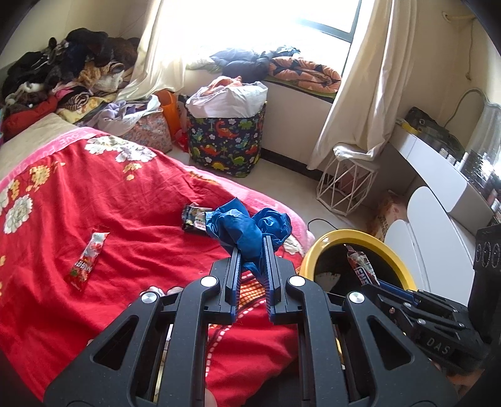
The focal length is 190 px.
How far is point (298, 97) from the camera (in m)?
1.23
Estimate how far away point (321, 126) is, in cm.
127.7
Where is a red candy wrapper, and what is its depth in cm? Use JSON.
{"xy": [91, 253], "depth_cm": 18.1}
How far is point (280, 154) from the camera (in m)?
1.53
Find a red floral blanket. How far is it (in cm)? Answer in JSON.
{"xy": [87, 180], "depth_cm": 29.5}
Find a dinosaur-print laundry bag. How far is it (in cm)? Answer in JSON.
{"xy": [227, 146], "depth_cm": 115.0}
